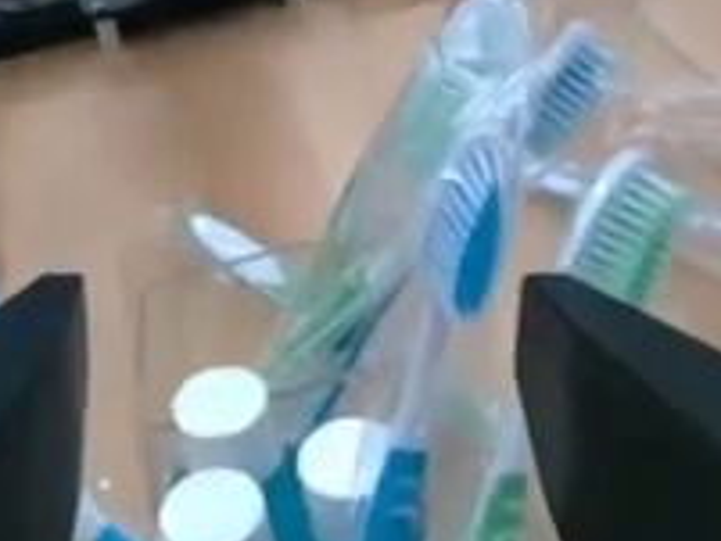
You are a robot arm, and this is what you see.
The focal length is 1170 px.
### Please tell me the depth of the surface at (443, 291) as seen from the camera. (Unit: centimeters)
19.7 centimeters

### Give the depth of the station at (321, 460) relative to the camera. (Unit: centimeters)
25.5 centimeters

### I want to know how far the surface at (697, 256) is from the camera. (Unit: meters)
0.432 meters

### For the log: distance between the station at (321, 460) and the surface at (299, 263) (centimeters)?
20.3 centimeters

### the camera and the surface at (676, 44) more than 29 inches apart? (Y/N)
N

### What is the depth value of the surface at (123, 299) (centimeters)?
45.1 centimeters

